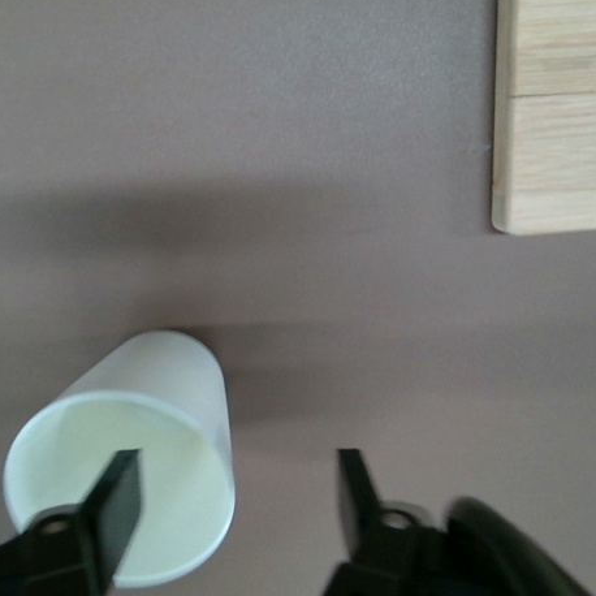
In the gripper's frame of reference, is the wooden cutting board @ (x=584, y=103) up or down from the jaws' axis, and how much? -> Up: 127 mm.
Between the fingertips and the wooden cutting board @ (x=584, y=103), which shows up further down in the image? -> The fingertips.
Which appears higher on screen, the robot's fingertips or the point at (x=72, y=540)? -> The robot's fingertips.
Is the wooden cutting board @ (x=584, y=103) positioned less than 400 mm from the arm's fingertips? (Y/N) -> Y.
